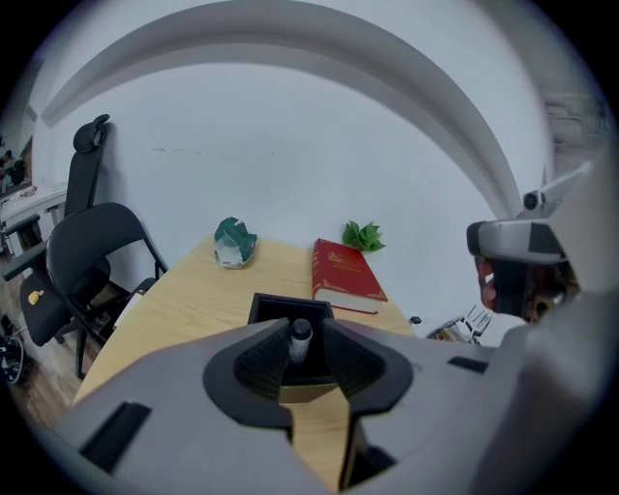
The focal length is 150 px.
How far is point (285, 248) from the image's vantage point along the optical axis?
50.7 cm

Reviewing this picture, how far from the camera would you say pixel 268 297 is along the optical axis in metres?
0.157

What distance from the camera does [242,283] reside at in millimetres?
311

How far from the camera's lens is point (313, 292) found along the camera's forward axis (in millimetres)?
316

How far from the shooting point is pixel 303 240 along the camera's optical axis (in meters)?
0.547

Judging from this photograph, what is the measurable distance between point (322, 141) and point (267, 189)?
23.9 centimetres

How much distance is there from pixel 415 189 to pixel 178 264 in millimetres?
824

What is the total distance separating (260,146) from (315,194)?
240mm

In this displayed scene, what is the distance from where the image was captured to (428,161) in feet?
1.464

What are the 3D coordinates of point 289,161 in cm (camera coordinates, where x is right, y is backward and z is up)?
(-6.5, -42.6, 27.4)

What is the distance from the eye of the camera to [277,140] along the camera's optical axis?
0.393 metres

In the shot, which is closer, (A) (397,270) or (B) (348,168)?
(B) (348,168)

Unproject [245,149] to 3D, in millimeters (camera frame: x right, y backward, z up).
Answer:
(-207, -393, 315)

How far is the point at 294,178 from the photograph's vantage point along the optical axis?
450 millimetres

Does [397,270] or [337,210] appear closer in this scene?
[337,210]

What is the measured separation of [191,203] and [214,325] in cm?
46.7

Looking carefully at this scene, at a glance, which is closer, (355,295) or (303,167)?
(355,295)
